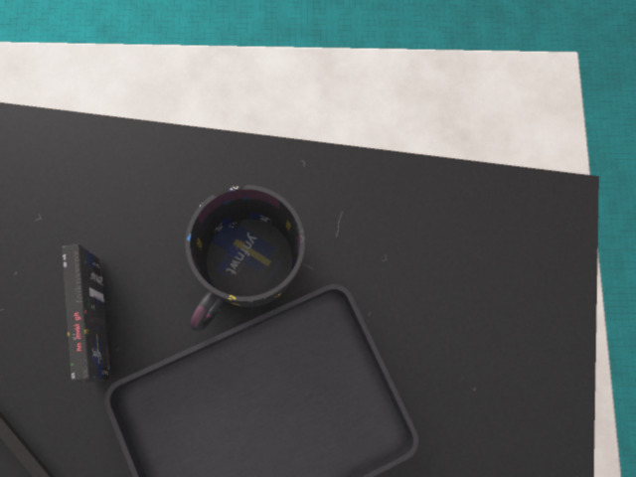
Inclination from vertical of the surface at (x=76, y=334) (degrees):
90
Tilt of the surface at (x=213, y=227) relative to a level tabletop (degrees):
85
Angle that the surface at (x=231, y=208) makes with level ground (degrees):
86
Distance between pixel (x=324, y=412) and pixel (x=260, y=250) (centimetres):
15.8
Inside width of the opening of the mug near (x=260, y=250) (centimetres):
8.9
